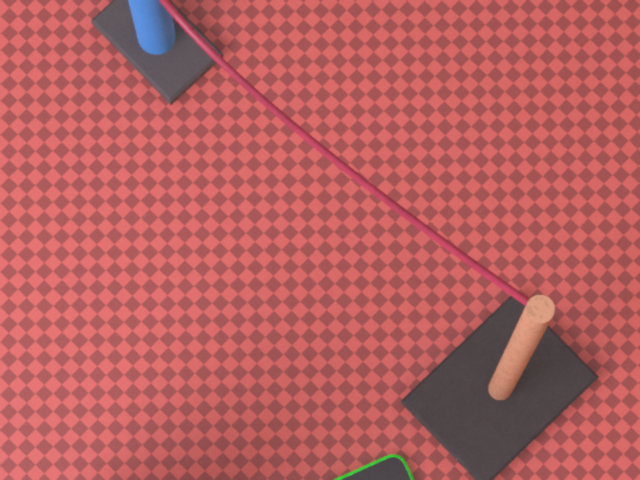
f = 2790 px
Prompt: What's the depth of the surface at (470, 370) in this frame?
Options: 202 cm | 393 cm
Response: 202 cm

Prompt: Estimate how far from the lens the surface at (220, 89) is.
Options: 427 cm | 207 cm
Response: 207 cm

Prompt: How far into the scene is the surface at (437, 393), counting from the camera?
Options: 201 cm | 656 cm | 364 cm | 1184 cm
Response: 201 cm

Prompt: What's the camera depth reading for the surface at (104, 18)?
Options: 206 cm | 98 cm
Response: 206 cm

